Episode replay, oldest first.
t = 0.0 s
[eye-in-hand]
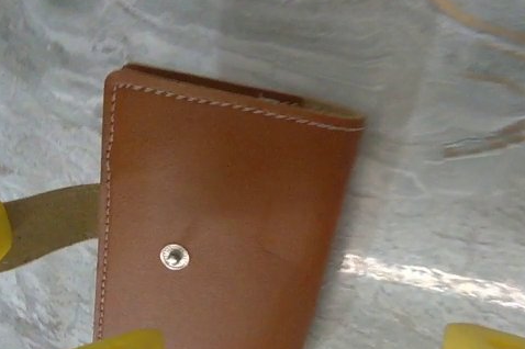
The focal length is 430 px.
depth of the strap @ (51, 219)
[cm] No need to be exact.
13cm
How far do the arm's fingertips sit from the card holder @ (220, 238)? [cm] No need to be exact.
5cm
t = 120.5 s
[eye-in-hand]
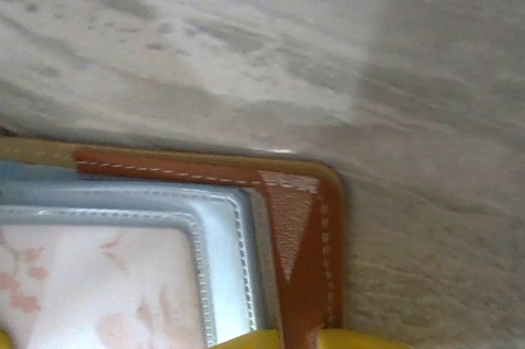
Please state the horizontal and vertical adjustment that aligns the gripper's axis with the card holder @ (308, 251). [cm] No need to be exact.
Right: 0cm, then up: 3cm
